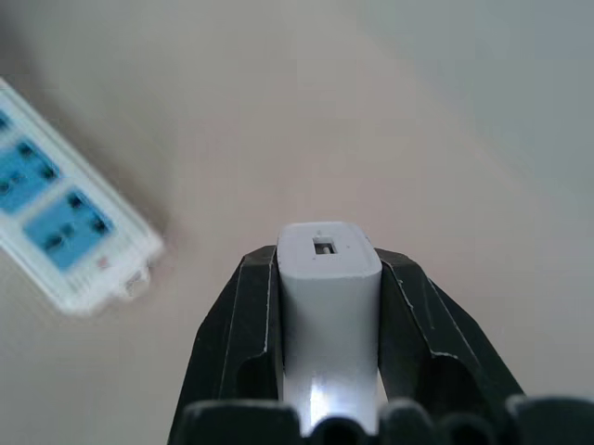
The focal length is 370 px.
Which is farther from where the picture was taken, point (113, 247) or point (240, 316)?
point (113, 247)

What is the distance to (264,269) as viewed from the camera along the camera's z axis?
80mm

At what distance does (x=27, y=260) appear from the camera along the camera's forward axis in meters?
0.189

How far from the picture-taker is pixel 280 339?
75 mm

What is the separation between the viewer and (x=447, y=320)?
0.215 ft

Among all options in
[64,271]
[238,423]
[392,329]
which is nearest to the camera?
[238,423]

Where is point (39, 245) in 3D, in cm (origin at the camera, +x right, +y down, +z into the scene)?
(-13.3, 1.2, 19.2)

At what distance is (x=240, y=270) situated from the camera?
8.0cm

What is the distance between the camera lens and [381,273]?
8.1cm

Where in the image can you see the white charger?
(327, 269)

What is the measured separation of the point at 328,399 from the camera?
0.279ft

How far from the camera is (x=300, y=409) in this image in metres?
0.086

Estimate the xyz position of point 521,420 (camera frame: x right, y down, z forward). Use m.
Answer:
(0.031, 0.027, 0.049)

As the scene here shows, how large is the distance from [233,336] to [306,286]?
2.1 cm

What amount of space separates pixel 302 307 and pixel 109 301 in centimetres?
17.8

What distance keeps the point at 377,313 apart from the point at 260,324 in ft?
0.100

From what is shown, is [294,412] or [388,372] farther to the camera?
[388,372]
